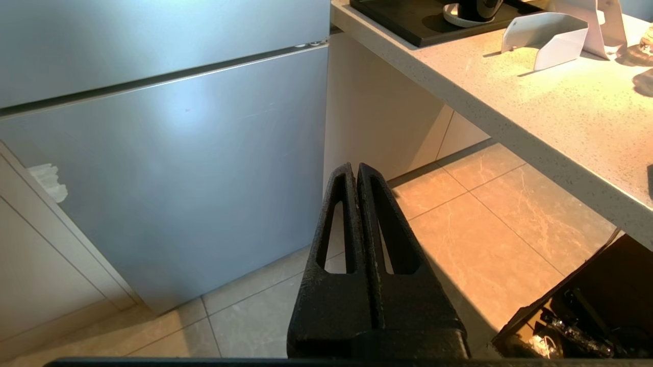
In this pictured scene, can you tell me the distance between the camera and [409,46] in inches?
23.95

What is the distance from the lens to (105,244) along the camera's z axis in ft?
2.571

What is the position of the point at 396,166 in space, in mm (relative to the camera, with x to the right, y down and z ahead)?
(283, -65, 1354)

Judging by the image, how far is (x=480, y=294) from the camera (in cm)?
118.4

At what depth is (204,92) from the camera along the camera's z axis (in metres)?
0.657

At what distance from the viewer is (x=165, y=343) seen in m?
1.050

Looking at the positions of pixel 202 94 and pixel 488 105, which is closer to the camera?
pixel 488 105

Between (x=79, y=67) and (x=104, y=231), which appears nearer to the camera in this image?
(x=79, y=67)

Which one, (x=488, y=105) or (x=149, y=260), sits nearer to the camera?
(x=488, y=105)

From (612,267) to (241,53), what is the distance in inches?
45.91

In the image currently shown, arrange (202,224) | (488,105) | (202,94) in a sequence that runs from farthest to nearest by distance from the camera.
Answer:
1. (202,224)
2. (202,94)
3. (488,105)

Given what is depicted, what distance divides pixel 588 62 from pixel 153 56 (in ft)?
2.528

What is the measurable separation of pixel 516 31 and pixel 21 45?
0.783m

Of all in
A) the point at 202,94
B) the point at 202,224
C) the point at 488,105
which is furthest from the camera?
the point at 202,224

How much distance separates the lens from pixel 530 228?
1.385 m

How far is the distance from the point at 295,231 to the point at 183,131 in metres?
0.569

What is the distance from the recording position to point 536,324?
103.0cm

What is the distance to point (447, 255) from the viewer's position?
1.288 meters

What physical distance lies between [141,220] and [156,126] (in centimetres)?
26.3

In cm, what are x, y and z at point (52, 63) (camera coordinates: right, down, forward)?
(-42.2, -18.2, 50.7)

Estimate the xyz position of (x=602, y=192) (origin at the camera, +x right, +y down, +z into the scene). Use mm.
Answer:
(318, 12, 378)

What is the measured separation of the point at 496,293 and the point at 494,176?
613mm

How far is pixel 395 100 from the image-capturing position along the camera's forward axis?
1.081 m
